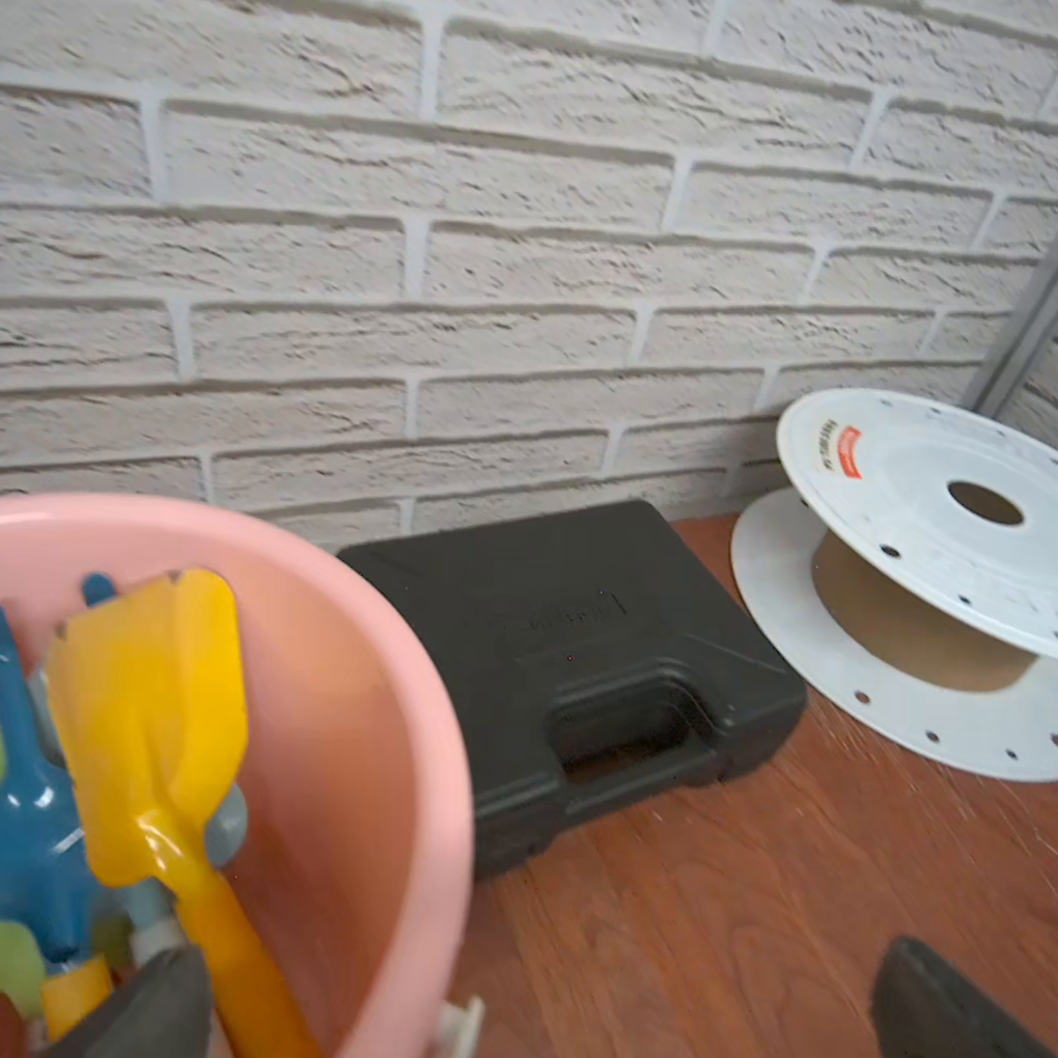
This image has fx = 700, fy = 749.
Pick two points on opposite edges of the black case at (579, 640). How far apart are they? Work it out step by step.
Real span ≈ 17.7 cm
Edges: (530, 518), (644, 797)
Span in pixels = √((644 - 530)² + (797 - 518)²) = 301 px
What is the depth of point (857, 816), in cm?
40.8
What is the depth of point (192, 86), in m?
0.329
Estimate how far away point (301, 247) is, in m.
0.391
